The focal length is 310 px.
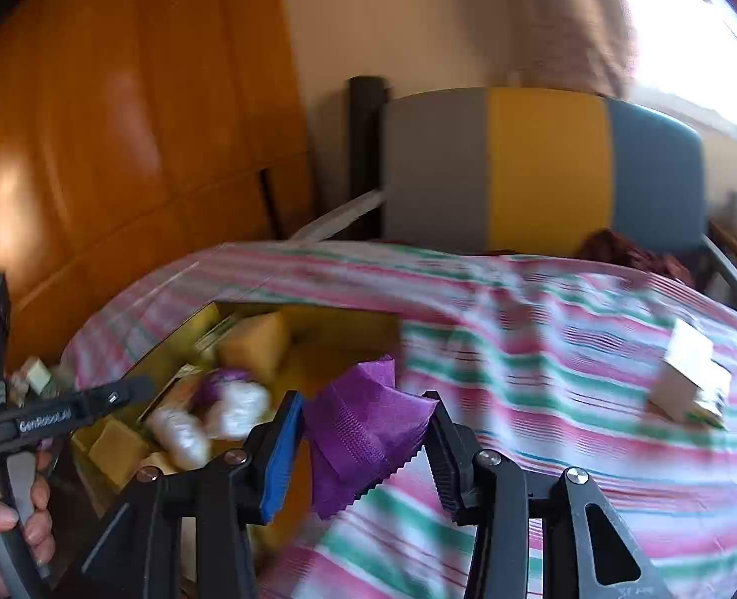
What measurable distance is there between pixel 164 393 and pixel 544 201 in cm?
95.6

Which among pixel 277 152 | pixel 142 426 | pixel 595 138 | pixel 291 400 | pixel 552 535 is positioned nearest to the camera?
pixel 552 535

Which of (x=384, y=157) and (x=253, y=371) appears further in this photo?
(x=384, y=157)

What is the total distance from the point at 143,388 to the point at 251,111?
1.237 meters

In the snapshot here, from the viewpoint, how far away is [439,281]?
0.418m

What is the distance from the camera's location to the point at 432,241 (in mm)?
996

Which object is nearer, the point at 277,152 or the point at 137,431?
the point at 137,431

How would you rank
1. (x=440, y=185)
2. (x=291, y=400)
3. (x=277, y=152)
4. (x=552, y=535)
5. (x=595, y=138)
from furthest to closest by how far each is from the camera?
(x=277, y=152) > (x=440, y=185) > (x=595, y=138) > (x=291, y=400) > (x=552, y=535)

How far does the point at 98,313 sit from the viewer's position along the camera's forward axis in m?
0.586

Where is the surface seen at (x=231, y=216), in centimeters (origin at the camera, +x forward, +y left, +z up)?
(106.1, 51.9, 32.1)

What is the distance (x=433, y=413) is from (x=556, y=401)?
0.180m

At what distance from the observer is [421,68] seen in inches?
37.24

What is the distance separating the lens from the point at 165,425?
0.210 m

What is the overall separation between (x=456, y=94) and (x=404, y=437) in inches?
39.87

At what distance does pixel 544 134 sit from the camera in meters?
0.682

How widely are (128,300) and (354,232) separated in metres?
0.789

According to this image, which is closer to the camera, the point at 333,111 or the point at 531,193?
the point at 531,193

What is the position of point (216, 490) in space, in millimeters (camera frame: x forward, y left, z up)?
(58, 37, -46)

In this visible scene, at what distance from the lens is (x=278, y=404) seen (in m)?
0.270

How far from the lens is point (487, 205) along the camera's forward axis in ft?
2.792

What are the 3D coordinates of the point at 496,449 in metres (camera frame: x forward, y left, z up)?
(0.191, -0.094, -0.108)

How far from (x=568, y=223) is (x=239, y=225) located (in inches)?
44.92

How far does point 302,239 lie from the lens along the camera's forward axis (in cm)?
74.3
